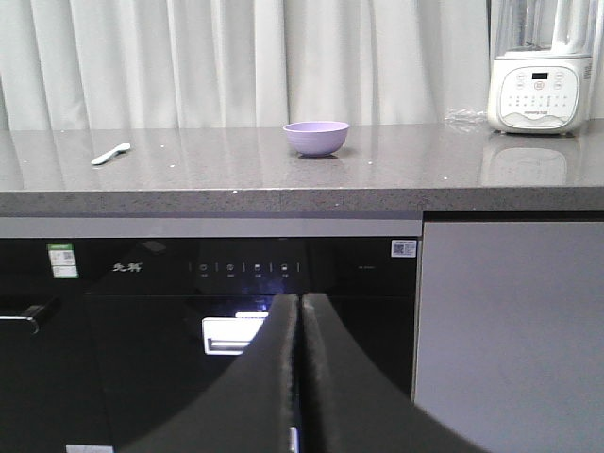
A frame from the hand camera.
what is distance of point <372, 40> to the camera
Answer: 1.26m
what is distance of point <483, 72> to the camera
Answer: 1.24m
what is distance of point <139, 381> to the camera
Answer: 0.89m
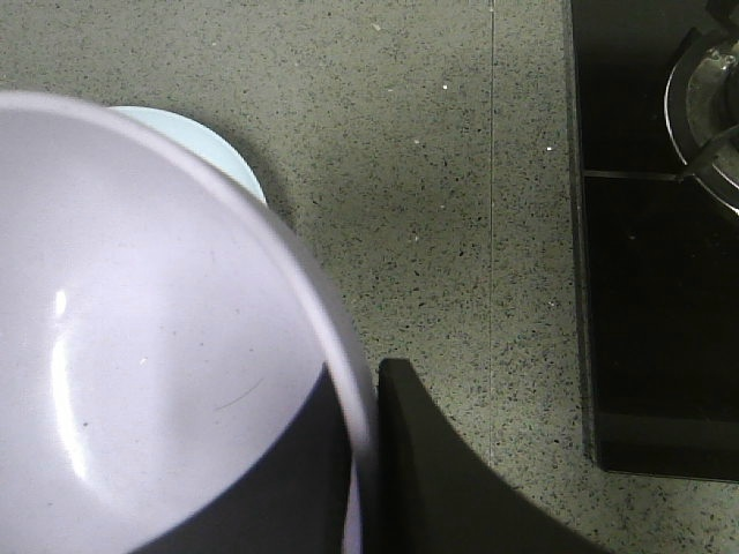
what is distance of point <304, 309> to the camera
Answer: 0.09m
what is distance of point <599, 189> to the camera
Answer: 0.38m
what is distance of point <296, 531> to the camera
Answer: 0.06m
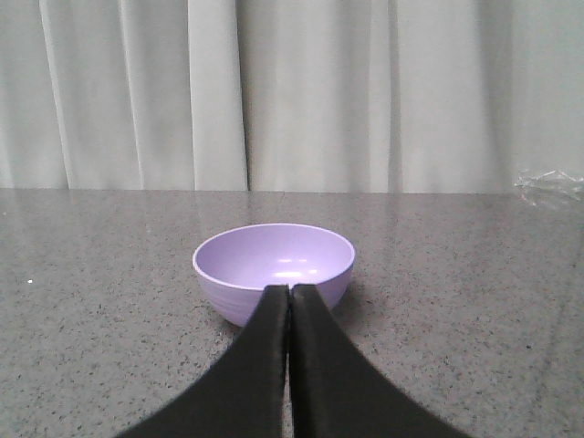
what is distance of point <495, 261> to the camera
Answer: 0.48m
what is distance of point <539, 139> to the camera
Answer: 0.72m
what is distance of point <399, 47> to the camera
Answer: 0.70m
